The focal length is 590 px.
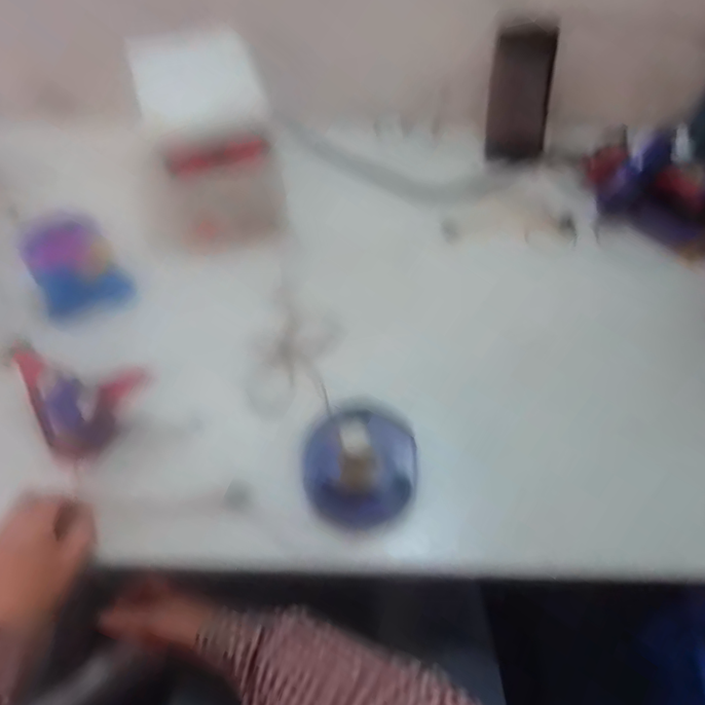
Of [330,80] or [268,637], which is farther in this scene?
[330,80]

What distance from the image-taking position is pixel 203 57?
0.679 m

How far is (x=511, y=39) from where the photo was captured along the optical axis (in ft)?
2.281

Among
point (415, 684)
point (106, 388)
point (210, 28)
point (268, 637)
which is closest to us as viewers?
point (415, 684)

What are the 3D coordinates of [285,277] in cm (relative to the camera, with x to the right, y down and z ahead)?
(-7.3, -8.0, 63.8)

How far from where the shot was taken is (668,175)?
69.7 centimetres

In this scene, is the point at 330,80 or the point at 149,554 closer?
the point at 149,554

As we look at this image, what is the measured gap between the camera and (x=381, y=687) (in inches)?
17.03

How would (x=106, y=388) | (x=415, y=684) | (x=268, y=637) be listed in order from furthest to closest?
(x=106, y=388), (x=268, y=637), (x=415, y=684)

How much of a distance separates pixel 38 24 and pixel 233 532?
552 millimetres

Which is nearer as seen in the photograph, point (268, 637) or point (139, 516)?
point (268, 637)

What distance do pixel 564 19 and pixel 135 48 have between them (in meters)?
0.483

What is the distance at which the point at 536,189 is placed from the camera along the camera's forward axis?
26.68 inches

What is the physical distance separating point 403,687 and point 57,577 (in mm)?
288

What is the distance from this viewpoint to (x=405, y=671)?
44.0cm

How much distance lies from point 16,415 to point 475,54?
66.5 cm

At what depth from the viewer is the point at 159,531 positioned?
0.561 m

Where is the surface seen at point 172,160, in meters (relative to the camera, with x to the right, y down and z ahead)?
(-0.199, -0.211, 0.654)

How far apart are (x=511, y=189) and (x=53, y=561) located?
595 millimetres

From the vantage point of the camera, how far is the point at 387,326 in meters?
0.694

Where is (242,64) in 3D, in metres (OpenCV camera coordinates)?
(-0.129, -0.335, 0.693)

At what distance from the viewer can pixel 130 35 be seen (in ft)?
2.086

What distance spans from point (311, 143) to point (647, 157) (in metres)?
0.396
